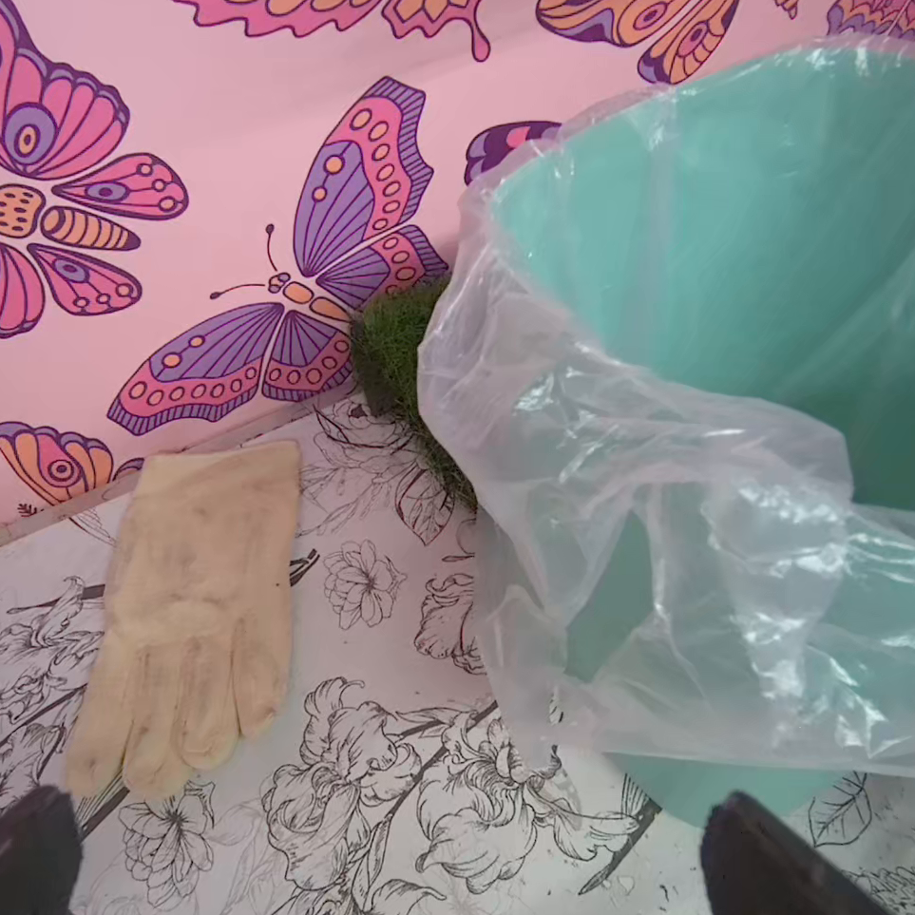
Operator: From this vantage point, how far off is the teal bin at <875, 378>?
Robot: The picture puts the teal bin at <875, 378> at a depth of 32.0 centimetres.
Operator: How long is a straight line from the fingertips to the glove at <191, 668>?
Robot: Distance from the fingertips to the glove at <191, 668>: 34.6 centimetres.
Operator: What's the sideways correction so the jaws line up with the teal bin at <875, 378>?
Robot: The lateral shift required before the jaws line up with the teal bin at <875, 378> is 24.2 centimetres to the right.
